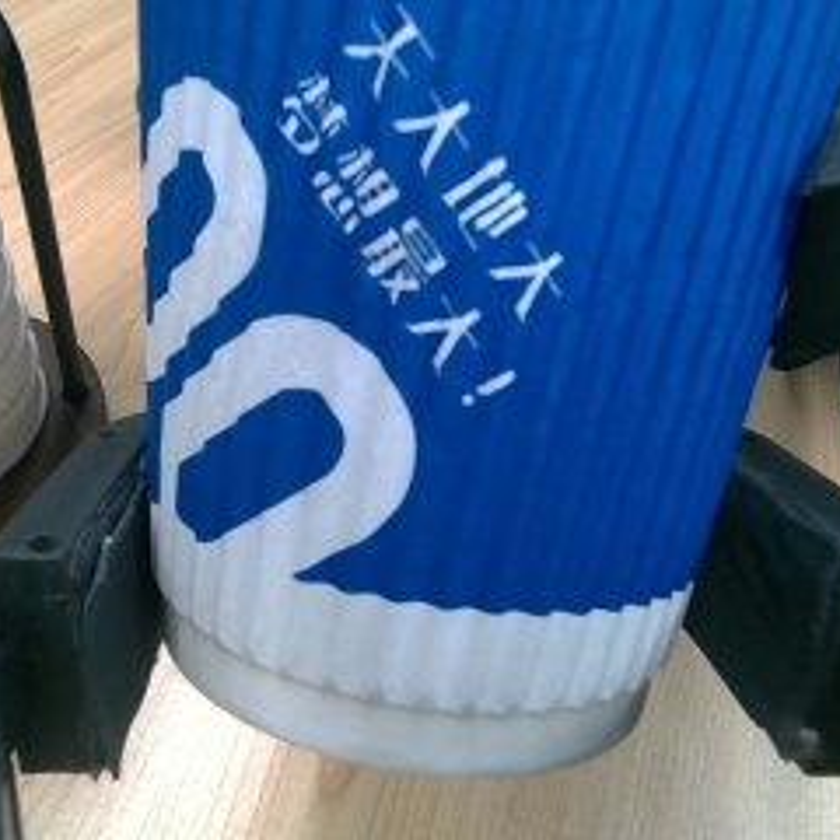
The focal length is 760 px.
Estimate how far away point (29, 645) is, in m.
0.068
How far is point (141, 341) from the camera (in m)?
0.278
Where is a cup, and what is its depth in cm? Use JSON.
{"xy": [470, 351], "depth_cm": 5.5}
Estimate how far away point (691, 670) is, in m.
0.207
